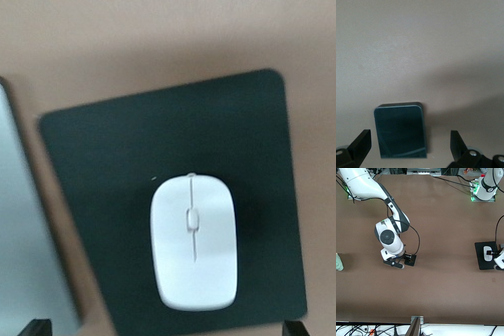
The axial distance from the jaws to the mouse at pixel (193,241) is 11 cm.
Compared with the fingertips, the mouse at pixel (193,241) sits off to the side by 1 cm to the right.
